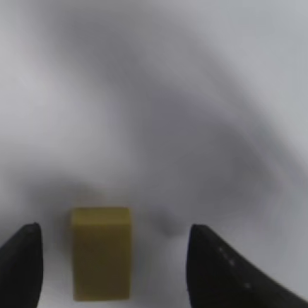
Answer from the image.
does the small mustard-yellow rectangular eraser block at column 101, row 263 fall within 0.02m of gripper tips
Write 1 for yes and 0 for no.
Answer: 1
